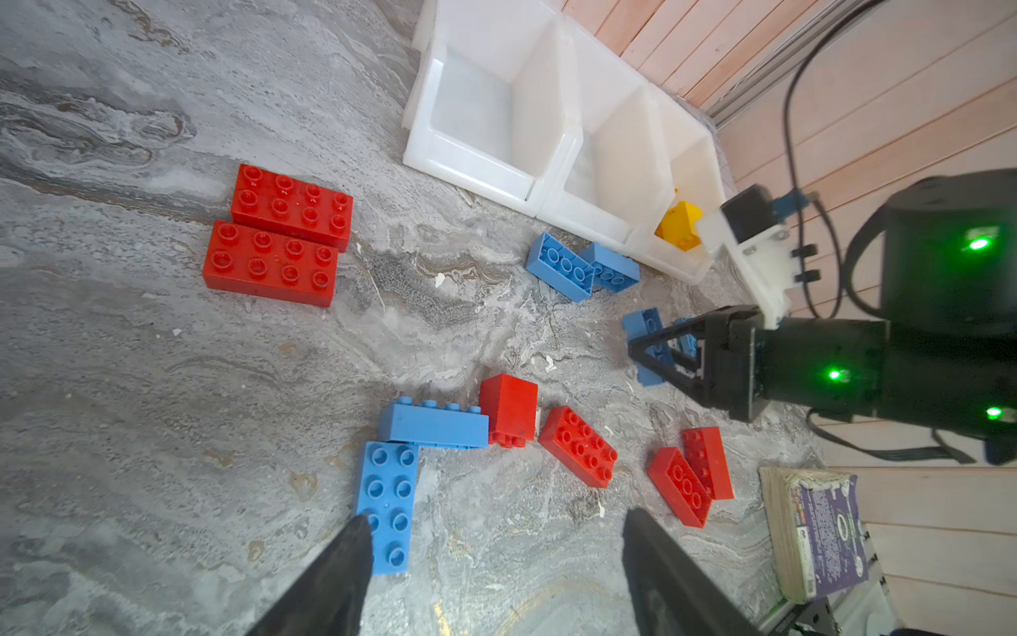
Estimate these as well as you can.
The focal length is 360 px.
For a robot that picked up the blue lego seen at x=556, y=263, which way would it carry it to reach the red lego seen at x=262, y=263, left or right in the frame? left
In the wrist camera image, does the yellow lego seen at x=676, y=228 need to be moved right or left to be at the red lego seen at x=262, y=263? left
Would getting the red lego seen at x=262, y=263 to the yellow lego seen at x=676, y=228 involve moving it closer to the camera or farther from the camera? farther
